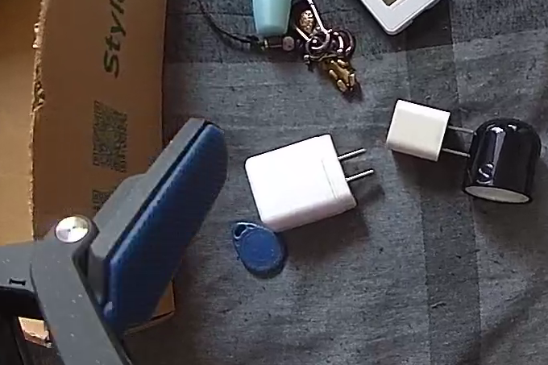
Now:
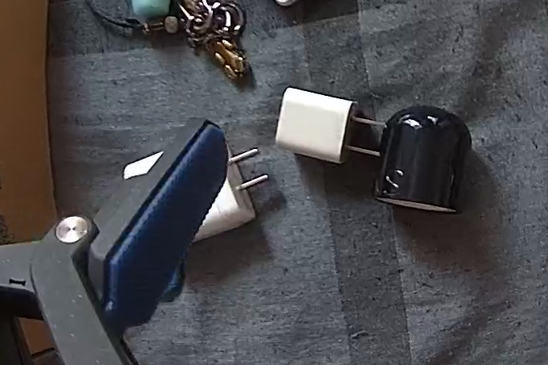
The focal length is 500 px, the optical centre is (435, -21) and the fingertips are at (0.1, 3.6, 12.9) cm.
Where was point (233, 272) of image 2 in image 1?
[333, 252]
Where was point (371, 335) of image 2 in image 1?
[448, 305]
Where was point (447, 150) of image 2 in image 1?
[525, 152]
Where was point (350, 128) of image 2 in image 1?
[446, 134]
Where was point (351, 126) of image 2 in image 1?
[447, 133]
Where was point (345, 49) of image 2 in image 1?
[441, 72]
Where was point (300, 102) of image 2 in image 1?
[410, 111]
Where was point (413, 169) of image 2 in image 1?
[495, 168]
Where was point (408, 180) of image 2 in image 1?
[494, 176]
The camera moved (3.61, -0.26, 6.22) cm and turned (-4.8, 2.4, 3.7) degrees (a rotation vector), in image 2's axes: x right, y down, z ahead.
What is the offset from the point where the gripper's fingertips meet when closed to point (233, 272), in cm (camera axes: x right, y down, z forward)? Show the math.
Same point in image 1: (333, 252)
Lens distortion: too large to triangulate
Estimated depth ≈ 18.5 cm
Right of the camera ≈ -9.2 cm
Down from the camera ≈ 13.4 cm
Offset = (right, down, depth) - fingertips = (-9.2, 13.4, 18.5) - (0.1, 3.6, 12.9) = (-9.3, 9.8, 5.6) cm
If I closed now, would that point be between the fingertips? no
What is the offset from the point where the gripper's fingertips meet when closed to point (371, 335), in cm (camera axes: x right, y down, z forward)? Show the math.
Same point in image 1: (448, 305)
Lens distortion: too large to triangulate
Estimated depth ≈ 17.7 cm
Right of the camera ≈ -2.8 cm
Down from the camera ≈ 15.7 cm
Offset = (right, down, depth) - fingertips = (-2.8, 15.7, 17.7) - (0.1, 3.6, 12.9) = (-2.9, 12.1, 4.8) cm
If I closed now, would that point be between the fingertips? no
